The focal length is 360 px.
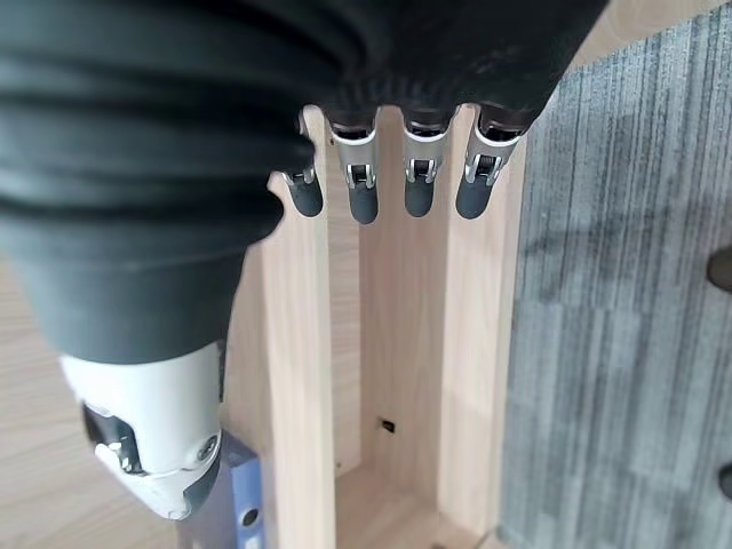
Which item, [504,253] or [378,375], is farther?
[378,375]

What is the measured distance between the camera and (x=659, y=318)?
1.724 feet

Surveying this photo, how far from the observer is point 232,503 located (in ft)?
1.47

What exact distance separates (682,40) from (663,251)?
0.28 meters

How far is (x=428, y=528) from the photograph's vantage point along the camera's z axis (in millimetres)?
693

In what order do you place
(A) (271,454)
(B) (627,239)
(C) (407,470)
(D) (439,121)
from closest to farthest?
(D) (439,121) < (A) (271,454) < (B) (627,239) < (C) (407,470)

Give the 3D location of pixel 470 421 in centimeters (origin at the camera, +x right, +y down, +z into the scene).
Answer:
(23.2, 24.4, 68.8)

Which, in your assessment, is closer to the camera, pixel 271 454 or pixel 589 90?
pixel 271 454

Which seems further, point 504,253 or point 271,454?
point 504,253

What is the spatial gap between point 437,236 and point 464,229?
53 millimetres

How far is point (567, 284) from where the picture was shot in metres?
0.60

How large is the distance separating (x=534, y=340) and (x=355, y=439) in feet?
1.49

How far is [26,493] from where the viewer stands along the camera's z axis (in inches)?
18.66

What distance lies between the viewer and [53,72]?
1.41 inches

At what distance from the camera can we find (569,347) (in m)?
0.61

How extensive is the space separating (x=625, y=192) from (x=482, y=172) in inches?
21.40

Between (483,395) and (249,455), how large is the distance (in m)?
0.43

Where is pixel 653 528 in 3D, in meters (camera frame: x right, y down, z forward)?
(0.475, 0.367, 0.551)

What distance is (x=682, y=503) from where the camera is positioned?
1.721 ft

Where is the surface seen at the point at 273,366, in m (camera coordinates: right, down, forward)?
(-0.091, 0.089, 0.438)

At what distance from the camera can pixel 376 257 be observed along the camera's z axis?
0.77 meters

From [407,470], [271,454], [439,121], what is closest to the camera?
[439,121]

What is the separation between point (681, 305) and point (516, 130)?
577 millimetres
